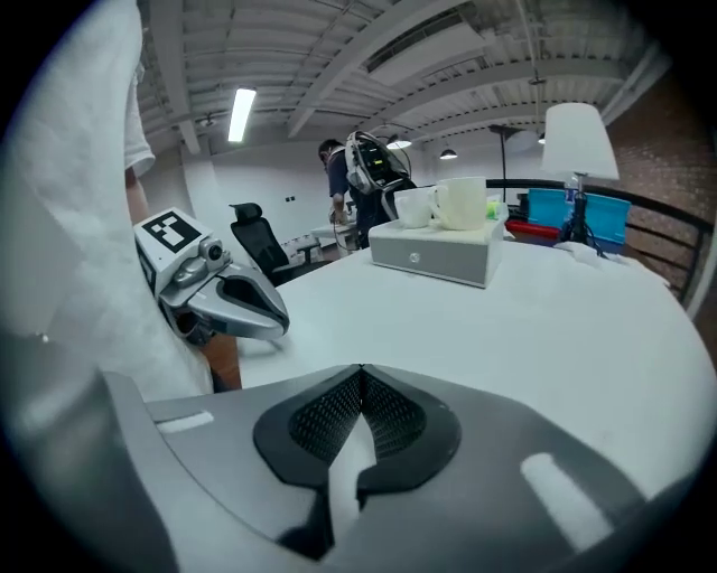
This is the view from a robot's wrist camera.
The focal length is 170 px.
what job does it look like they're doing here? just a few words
handling cups with grippers, probably

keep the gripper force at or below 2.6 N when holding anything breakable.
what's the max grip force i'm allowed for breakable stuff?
the max grip force for breakable stuff is 2.6 N.

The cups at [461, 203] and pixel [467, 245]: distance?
Around 3.1 in.

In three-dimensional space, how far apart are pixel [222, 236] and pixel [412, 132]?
Around 218.1 in.

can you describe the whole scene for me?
a gripper is over a white table, with a second gripper off to the left next to someone in light clothing. on the table there are white cups on a pale box and a lamp with a white shade. behind it are an office chair, a person wearing a backpack-like rig, some blue bins and a brick wall.

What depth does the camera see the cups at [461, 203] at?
Around 9.1 in.

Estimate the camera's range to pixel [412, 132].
Around 150.0 in.

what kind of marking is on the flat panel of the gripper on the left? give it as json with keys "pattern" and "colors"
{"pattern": "square blocky fiducial-style marker", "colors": ["black", "white"]}

